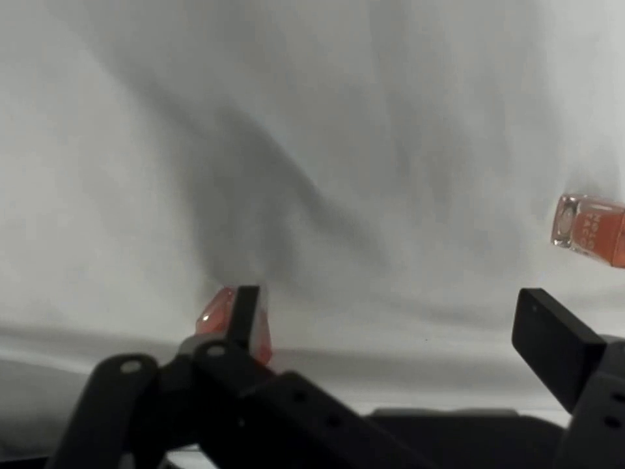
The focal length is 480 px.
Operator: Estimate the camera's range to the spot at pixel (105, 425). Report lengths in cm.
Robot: 8.8cm
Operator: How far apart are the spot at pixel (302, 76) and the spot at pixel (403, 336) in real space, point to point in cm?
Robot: 14.0cm
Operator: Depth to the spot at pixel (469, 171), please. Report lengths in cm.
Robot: 23.6cm
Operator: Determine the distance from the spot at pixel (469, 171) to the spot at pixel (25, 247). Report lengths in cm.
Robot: 21.2cm
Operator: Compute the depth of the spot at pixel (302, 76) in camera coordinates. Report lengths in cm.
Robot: 21.5cm
